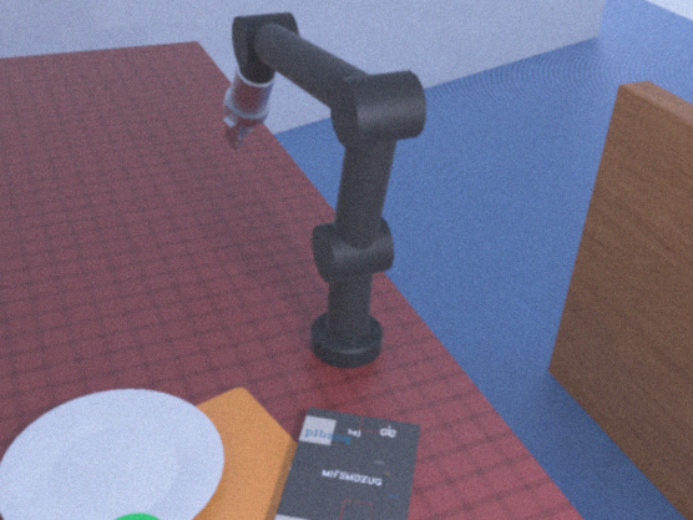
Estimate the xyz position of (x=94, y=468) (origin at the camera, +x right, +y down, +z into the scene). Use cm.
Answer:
(-30.5, 25.1, 98.5)

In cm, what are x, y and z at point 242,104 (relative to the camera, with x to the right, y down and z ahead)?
(-17.7, -26.5, 139.6)

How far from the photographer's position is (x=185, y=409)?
1060mm

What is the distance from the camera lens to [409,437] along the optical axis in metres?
1.03

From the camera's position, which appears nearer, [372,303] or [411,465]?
[411,465]

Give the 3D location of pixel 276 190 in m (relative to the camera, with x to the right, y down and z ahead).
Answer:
(-0.137, -0.135, 1.593)

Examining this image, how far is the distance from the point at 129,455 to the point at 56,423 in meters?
0.11

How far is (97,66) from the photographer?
208.0cm

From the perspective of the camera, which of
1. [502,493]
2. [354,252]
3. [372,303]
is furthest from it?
[372,303]

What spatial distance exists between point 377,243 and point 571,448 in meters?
1.41

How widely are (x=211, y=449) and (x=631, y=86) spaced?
145.8 cm

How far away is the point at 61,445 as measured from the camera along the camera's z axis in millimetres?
1010

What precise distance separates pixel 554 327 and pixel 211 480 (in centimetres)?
193.5

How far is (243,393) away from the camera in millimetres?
1112

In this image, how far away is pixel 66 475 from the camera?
97.4cm

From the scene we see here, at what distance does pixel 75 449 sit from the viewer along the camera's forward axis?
1.01m

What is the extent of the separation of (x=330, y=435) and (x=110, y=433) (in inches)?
10.99

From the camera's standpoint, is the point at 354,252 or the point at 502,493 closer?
the point at 502,493

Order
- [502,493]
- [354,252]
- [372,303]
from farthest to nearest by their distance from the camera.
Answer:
[372,303], [354,252], [502,493]

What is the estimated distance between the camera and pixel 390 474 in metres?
0.98

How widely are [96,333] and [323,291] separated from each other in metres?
0.35

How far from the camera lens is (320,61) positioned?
1060 mm
